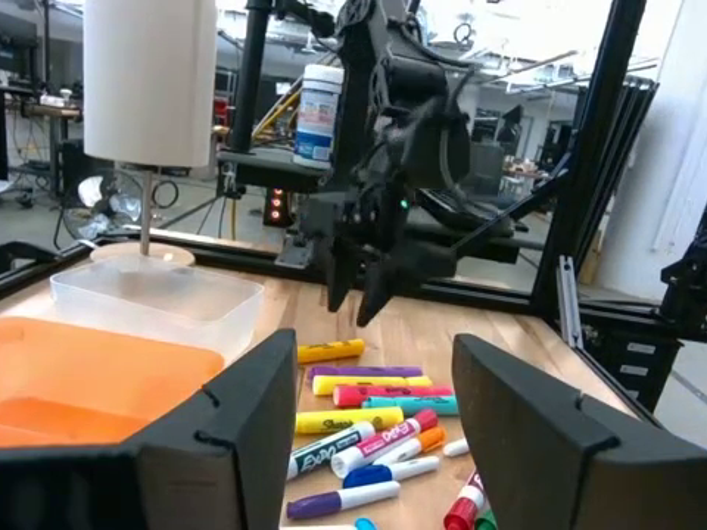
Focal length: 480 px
### Would the test x > width / 2 evaluate to true for the orange bin located at (30, 383)?
no

### Which side edge of the image, left or right, would the orange bin located at (30, 383) reach if pushed sideways along the longest route out?
right

